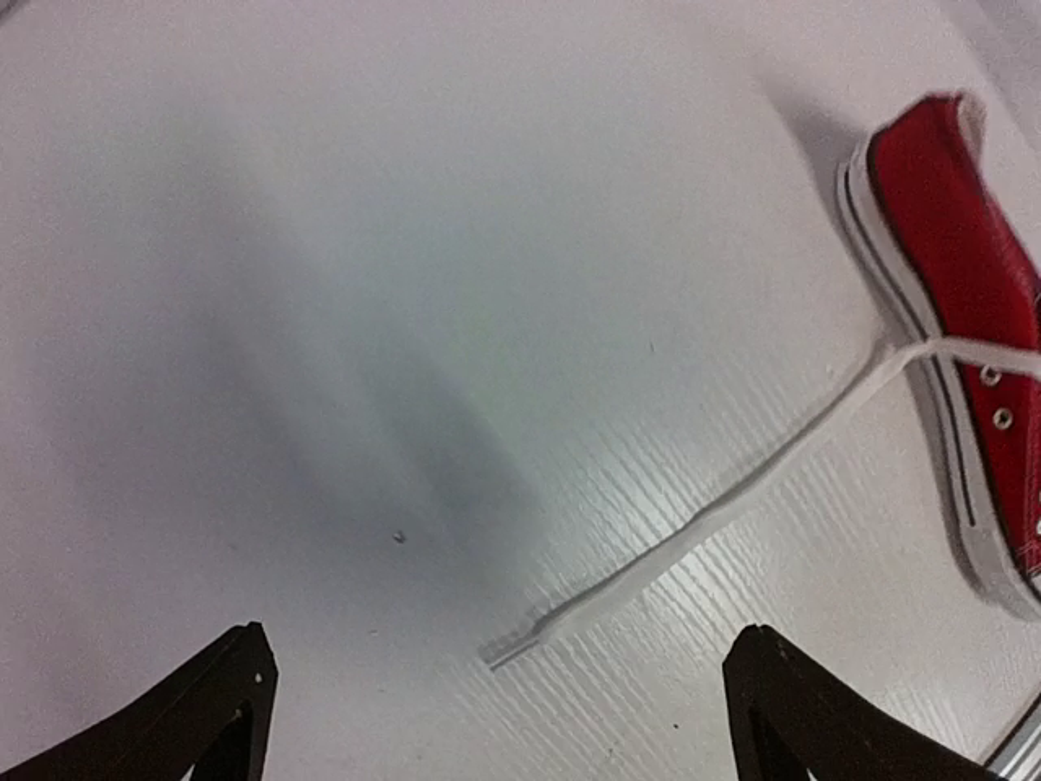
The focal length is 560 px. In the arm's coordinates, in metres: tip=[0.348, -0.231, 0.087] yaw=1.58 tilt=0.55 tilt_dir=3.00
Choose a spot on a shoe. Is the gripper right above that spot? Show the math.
Shoe: at (976, 309)
Where the gripper would land: (486, 558)
Error right in the picture: about 0.177 m
Error up in the picture: about 0.082 m
Picture right, in the arm's axes = (cos(yaw), sin(yaw)) = (cos(1.58), sin(1.58)) = (-0.009, 1.000)
Picture up, in the arm's axes = (-sin(yaw), cos(yaw)) = (-1.000, -0.009)
Move = error right * picture right + error up * picture up = 0.177 * (-0.009, 1.000) + 0.082 * (-1.000, -0.009) = (-0.084, 0.176) m
Goal = tip + move = (0.348, -0.231) + (-0.084, 0.176) = (0.264, -0.055) m
Length of the move = sqrt((-0.084)^2 + 0.176^2) = 0.195 m
Lined up (within 0.02 m)? 0.195 >= 0.02, so no
